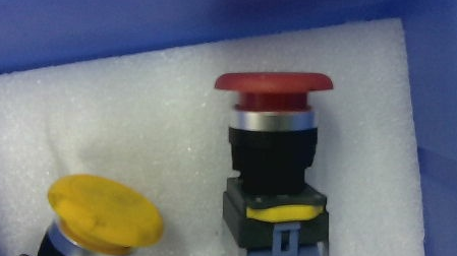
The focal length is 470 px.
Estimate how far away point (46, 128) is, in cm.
17.5
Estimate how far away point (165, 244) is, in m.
0.183
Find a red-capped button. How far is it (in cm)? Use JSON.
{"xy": [266, 91], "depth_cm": 13.8}
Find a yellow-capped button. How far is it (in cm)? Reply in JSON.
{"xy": [107, 216], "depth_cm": 14.8}
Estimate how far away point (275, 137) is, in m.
0.141
